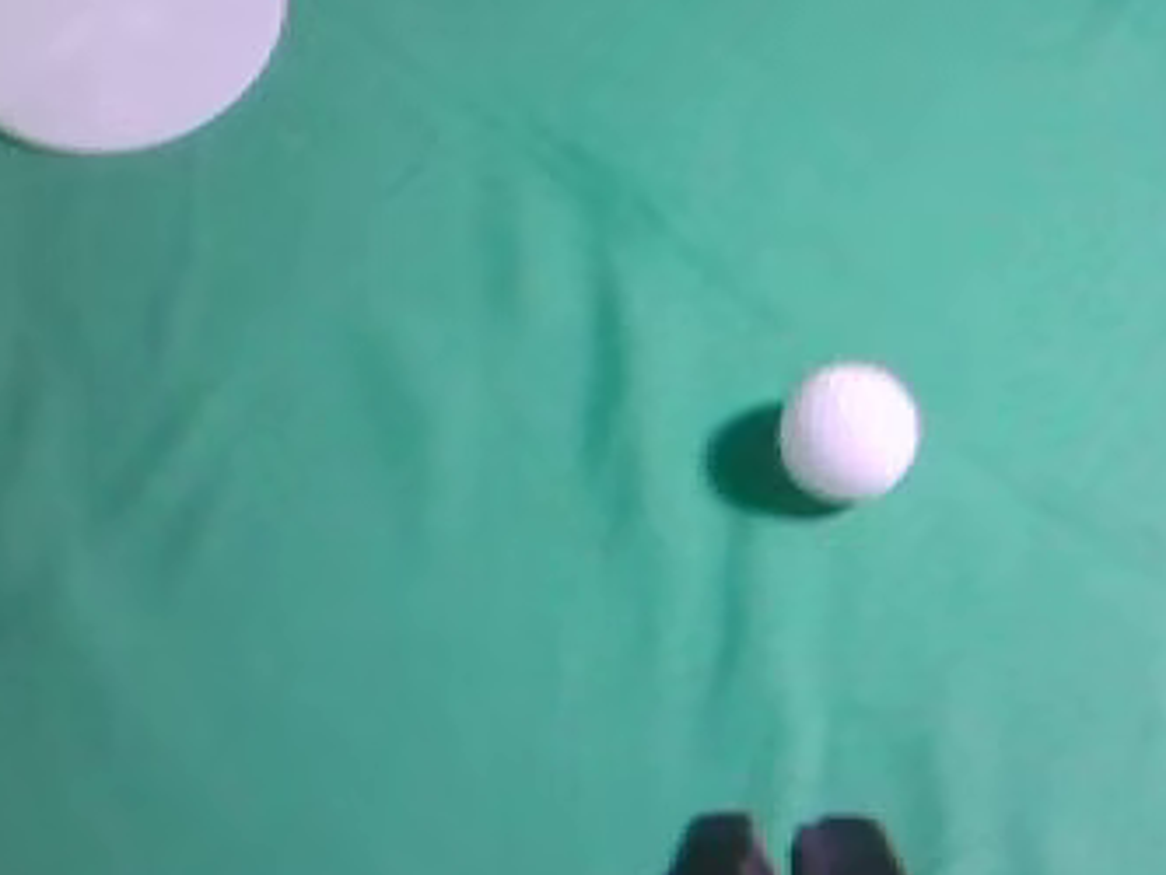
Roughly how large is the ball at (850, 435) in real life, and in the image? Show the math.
Actual size ≈ 4.0 cm
Edges: (850, 365), (850, 502)
Size in pixels = 502 - 365 = 137 px
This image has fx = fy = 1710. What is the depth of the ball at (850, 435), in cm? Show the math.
Distance = focal length * actual size / size in pixels = 1710 * 4.0 / 137 = 49.9 cm
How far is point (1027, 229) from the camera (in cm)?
56.6
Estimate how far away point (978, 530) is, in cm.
52.1
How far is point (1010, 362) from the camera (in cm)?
54.5
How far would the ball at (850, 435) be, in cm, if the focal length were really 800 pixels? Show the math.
Distance = focal length * actual size / size in pixels = 800 * 4.0 / 137 = 23.4 cm
